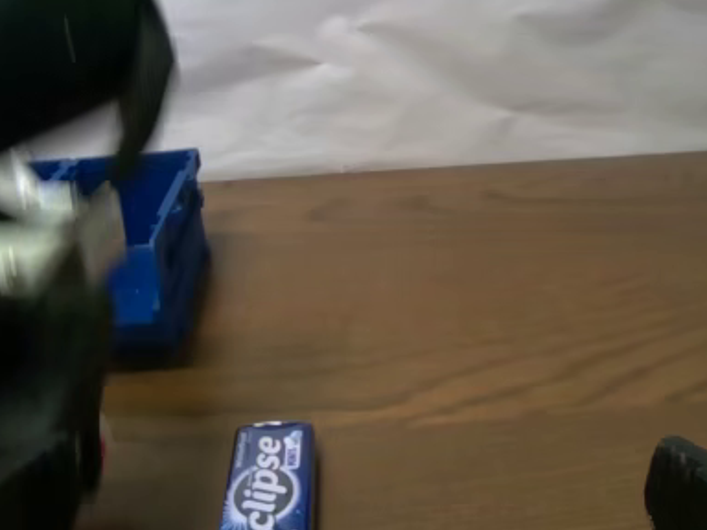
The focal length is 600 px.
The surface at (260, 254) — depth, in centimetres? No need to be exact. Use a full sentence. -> Measured from the camera, the surface at (260, 254) is 49 centimetres away.
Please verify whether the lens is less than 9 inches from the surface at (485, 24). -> No.
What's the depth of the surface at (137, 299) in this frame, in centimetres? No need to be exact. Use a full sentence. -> From the lens, the surface at (137, 299) is about 36 centimetres away.
